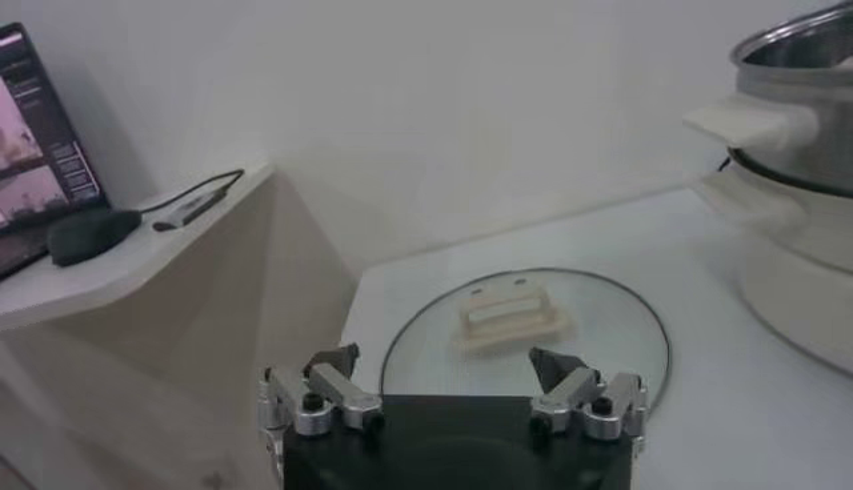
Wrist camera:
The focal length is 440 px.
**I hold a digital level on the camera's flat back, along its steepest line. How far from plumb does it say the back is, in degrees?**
26°

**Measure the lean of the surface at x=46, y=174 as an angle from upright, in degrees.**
10°

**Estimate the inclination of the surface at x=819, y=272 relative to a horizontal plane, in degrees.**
81°

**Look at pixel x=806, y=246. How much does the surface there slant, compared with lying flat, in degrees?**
79°

